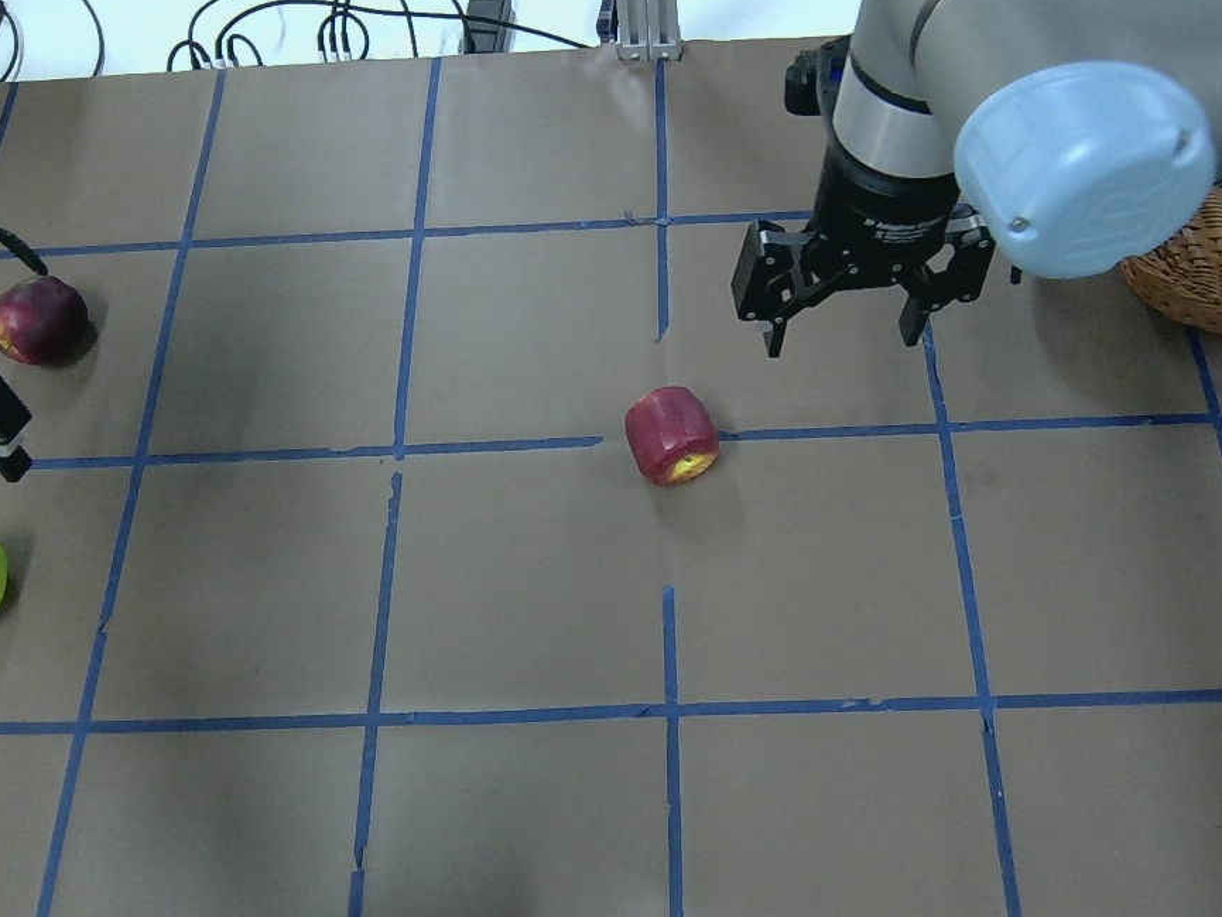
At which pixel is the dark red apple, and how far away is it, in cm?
(37, 321), 90.2 cm
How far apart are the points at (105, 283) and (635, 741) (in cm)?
69.7
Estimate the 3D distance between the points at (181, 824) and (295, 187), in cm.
62.4
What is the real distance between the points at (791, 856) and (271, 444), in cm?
57.1
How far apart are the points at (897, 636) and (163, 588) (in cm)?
62.5
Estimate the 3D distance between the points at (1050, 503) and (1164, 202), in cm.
53.7
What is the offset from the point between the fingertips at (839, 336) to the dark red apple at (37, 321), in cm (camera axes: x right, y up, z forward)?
-68.4, 4.4, 24.8
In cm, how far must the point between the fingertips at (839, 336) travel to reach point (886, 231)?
14.2
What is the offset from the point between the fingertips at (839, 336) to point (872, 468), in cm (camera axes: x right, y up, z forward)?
7.0, -9.0, 20.9
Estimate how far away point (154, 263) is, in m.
0.99
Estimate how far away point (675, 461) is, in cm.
82.2
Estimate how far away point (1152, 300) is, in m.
0.90
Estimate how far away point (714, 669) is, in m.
0.80
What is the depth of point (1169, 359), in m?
0.89
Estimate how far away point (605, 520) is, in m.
0.86
